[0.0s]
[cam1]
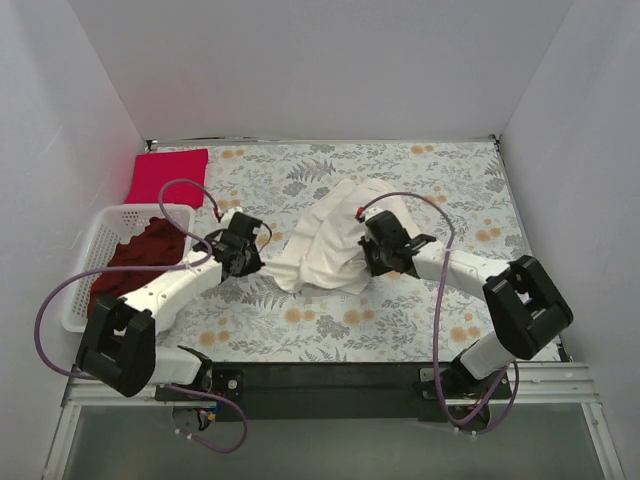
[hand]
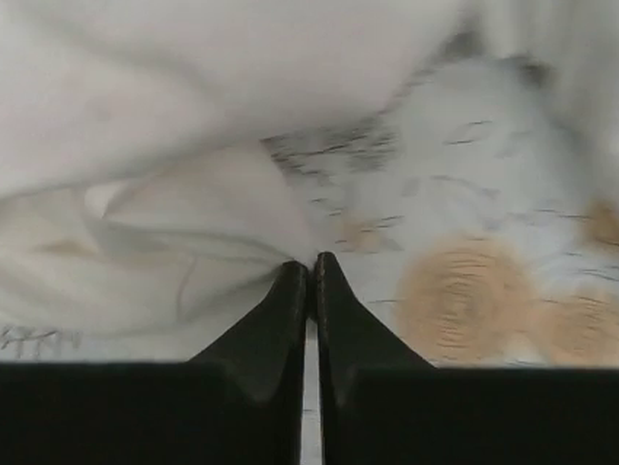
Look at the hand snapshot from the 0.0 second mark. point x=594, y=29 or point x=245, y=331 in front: point x=245, y=331
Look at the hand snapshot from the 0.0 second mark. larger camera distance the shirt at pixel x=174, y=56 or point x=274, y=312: the shirt at pixel x=174, y=56
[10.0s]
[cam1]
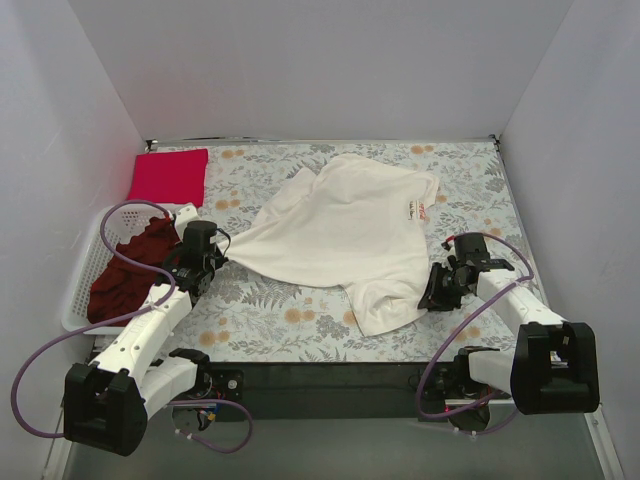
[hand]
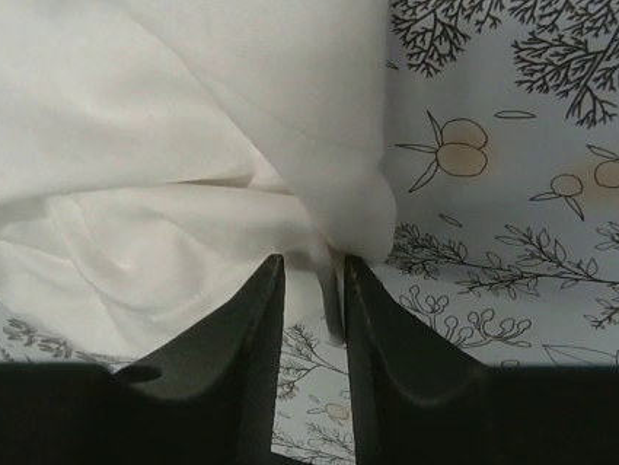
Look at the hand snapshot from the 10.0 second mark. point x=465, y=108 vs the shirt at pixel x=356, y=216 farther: the shirt at pixel x=356, y=216
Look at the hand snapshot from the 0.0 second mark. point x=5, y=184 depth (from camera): 13.8 centimetres
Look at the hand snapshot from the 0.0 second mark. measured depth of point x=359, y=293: 18.4 centimetres
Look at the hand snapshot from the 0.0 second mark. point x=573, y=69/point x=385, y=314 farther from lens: point x=385, y=314
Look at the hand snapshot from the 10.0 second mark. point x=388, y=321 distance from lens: 9.8 centimetres
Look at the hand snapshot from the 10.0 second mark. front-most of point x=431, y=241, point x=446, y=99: point x=446, y=99
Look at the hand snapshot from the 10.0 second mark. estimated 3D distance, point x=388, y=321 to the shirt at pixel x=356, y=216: 5.2 centimetres
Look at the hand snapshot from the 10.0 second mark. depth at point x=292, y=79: 12.1 centimetres
